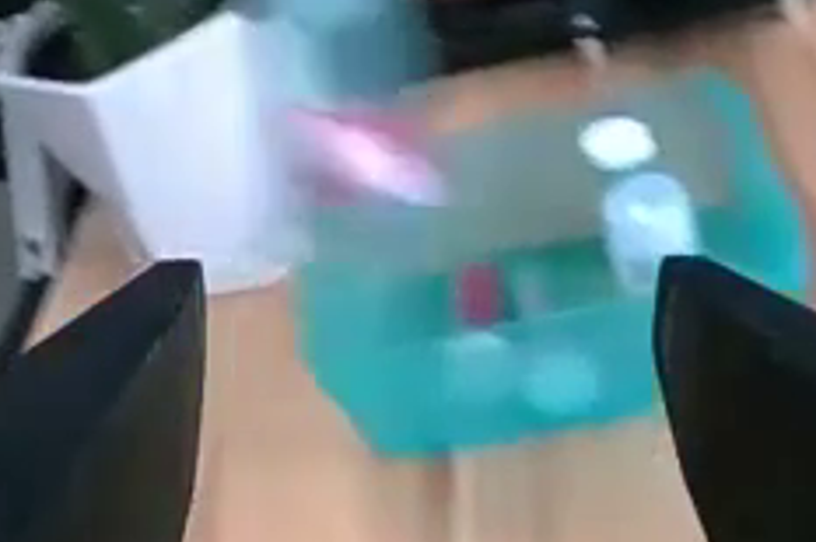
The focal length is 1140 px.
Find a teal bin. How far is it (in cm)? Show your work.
Pixel: (443, 386)
Edge pixels: (298, 335), (797, 210)
Apparent size = √((797 − 298)² + (335 − 210)²) = 514 px
True size ≈ 18.3 cm
Distance = focal length × true size / apparent size = 1140 × 18.3 / 514 = 40.6 cm
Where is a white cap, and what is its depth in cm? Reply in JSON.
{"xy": [614, 141], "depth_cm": 45.9}
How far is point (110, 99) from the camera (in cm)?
48.4
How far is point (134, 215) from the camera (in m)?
0.534
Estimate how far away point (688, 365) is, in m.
0.097
